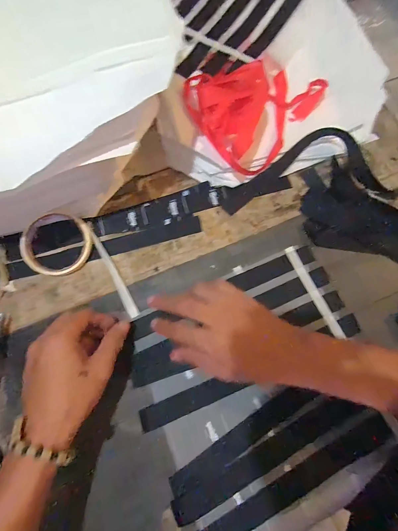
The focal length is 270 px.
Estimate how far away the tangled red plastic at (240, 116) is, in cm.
39.2
